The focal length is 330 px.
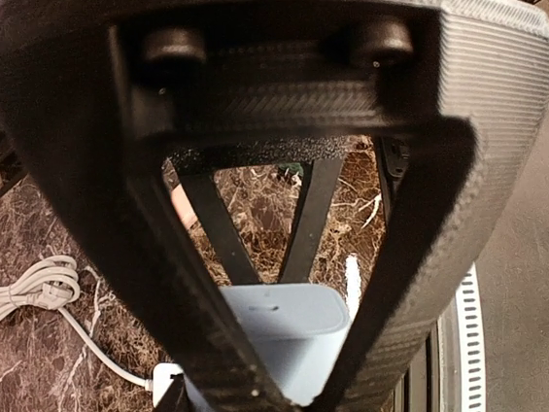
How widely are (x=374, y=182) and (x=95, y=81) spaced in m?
0.425

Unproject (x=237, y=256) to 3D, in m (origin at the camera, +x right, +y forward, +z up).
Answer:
(-0.014, 0.122, -0.018)

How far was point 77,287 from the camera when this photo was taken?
0.990ft

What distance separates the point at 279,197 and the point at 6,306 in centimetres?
35.5

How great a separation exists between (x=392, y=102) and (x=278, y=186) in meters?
0.375

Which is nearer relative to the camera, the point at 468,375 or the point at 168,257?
the point at 168,257

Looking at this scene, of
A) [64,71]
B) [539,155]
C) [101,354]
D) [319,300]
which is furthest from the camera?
[539,155]

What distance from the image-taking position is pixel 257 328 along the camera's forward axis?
70mm

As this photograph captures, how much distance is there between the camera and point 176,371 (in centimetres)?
27.4

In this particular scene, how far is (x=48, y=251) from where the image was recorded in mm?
343

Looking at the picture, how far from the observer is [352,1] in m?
0.025

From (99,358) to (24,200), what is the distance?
0.245 meters

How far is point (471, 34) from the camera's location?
0.088 feet

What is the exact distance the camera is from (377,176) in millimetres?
429

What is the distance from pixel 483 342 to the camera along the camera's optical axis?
33.0 centimetres

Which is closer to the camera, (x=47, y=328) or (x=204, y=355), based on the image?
(x=204, y=355)

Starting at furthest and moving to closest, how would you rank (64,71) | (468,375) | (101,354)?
(468,375) > (101,354) > (64,71)

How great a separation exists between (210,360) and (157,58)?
3.7 centimetres

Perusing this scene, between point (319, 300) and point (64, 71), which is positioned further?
point (319, 300)

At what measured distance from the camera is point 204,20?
1.04 inches

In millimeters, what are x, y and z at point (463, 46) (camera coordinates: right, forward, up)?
(19, 27, 16)

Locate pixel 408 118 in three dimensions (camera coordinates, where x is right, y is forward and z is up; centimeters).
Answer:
(1.5, 3.4, 1.0)

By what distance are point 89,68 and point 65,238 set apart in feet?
1.347
